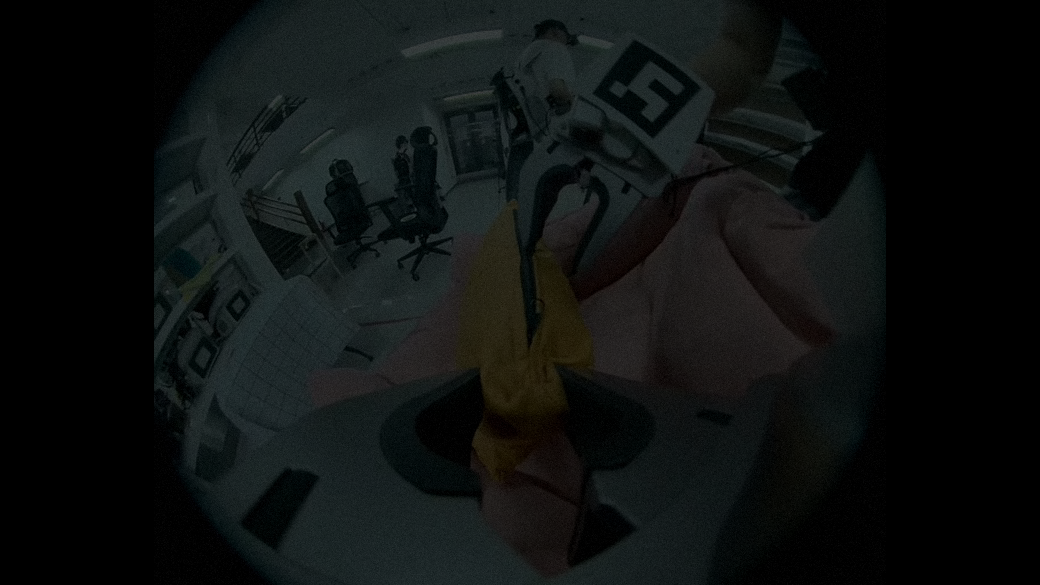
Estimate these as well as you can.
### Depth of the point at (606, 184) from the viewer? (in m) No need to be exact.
0.12 m

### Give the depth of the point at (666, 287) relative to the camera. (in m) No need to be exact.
0.18 m

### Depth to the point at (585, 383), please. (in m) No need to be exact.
0.06 m

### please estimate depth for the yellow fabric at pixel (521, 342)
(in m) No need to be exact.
0.10 m

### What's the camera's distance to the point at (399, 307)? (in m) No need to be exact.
1.17 m

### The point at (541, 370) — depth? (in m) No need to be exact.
0.09 m

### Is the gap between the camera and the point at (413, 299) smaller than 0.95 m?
No

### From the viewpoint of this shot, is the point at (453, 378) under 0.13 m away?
Yes

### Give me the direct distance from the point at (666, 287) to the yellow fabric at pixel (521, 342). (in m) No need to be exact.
0.21 m

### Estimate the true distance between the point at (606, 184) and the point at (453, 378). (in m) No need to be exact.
0.17 m

